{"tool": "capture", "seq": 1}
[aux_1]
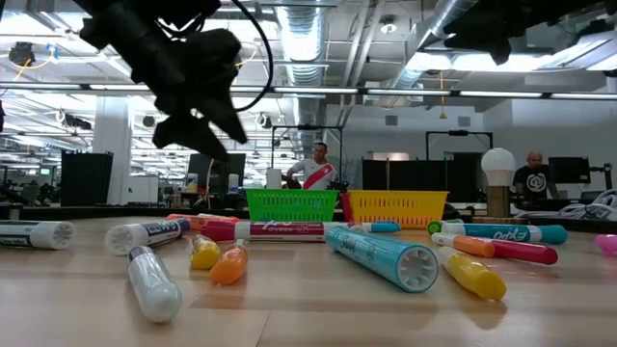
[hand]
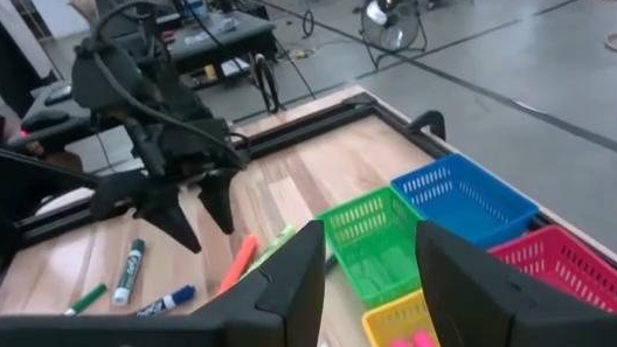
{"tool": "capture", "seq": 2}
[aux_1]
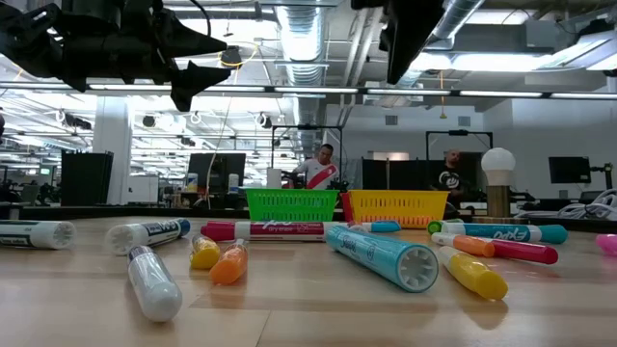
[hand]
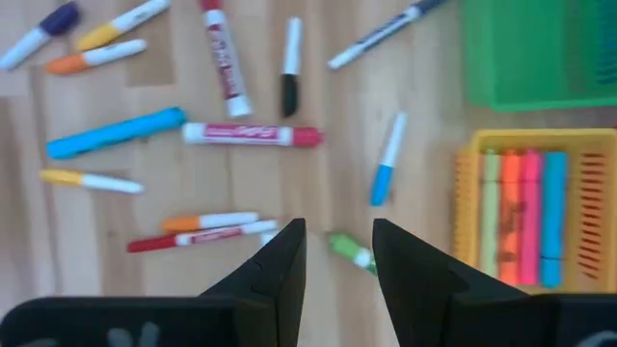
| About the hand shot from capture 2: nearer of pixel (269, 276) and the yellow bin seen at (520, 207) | Pixel (269, 276). |
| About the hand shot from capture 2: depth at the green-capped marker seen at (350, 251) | 28 centimeters. |
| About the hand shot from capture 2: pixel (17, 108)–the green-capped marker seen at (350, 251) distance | 33 centimeters. |
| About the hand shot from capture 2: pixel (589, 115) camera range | 29 centimeters. |
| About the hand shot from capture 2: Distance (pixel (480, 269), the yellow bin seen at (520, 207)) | 7 centimeters. |
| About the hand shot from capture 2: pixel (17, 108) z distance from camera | 28 centimeters. |
